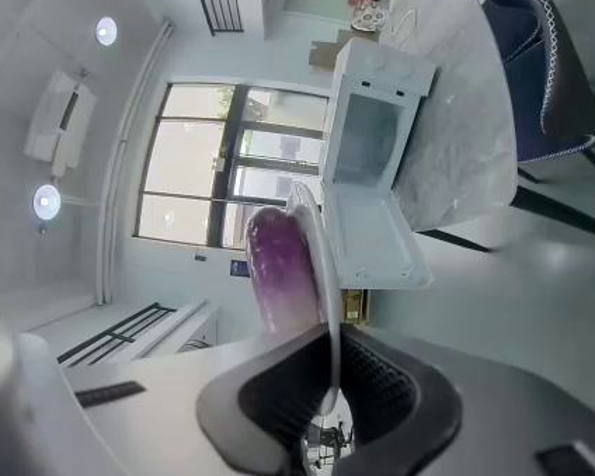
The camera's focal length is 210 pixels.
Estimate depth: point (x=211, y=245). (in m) 4.076
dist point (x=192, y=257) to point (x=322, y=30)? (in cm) 529.2
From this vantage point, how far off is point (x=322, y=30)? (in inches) 131.3
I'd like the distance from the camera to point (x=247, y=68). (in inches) 136.6
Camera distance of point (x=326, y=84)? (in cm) 351.2
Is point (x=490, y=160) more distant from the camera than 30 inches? No
